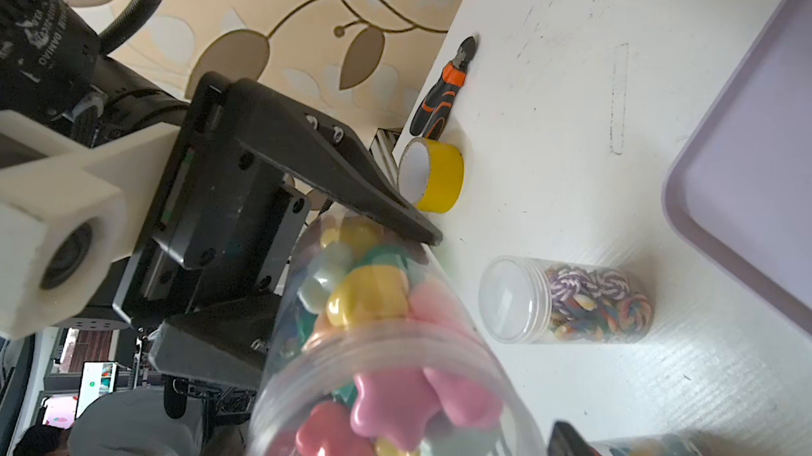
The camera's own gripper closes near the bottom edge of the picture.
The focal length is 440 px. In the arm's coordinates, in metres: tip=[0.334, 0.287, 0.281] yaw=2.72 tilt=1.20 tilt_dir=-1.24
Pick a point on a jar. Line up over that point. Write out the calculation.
Jar: at (541, 299)
Going straight down, the gripper lands at: (394, 453)
Gap right in the picture ≈ -0.103 m (measured parallel to the ground, though from here the point appears right of the landing spot)
Gap up in the picture ≈ 0.046 m
Picture right, in the arm's axes = (cos(yaw), sin(yaw)) = (cos(2.72), sin(2.72)) = (-0.912, 0.409)
Picture up, in the arm's axes = (-sin(yaw), cos(yaw)) = (-0.409, -0.912)
Move = gap right * picture right + gap up * picture up = -0.103 * (-0.912, 0.409) + 0.046 * (-0.409, -0.912) = (0.075, -0.084) m
New position = tip + move = (0.334, 0.287) + (0.075, -0.084) = (0.409, 0.203) m
Distance to move = sqrt(0.075^2 + (-0.084)^2) = 0.113 m
Lined up to begin with (within 0.02 m)? 0.113 >= 0.02, so no
